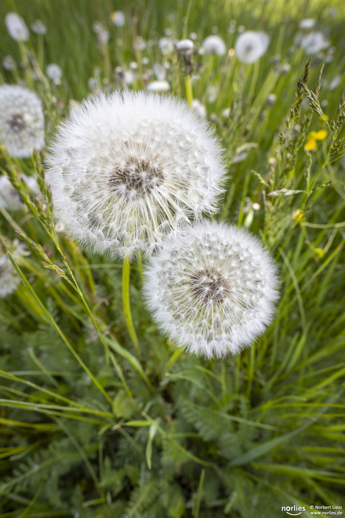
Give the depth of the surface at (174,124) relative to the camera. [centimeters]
10.6 cm, roughly.

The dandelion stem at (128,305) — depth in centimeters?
The depth is 11.9 cm.

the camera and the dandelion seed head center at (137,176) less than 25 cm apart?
yes

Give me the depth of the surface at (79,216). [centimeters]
About 10.4 cm from the camera.

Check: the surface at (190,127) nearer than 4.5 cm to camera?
no

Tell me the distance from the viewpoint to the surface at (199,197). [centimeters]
10.3 cm, roughly.

